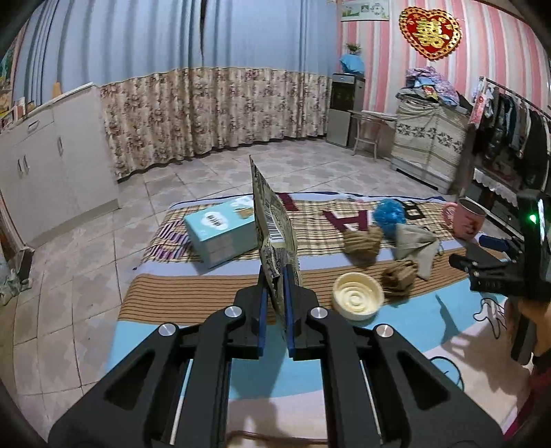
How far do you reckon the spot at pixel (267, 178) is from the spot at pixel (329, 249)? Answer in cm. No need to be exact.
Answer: 145cm
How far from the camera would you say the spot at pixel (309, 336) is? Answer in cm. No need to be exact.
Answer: 6cm
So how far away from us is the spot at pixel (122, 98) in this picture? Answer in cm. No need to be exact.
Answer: 131cm
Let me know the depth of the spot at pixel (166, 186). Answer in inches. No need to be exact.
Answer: 61in
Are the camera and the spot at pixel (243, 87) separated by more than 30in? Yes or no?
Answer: Yes
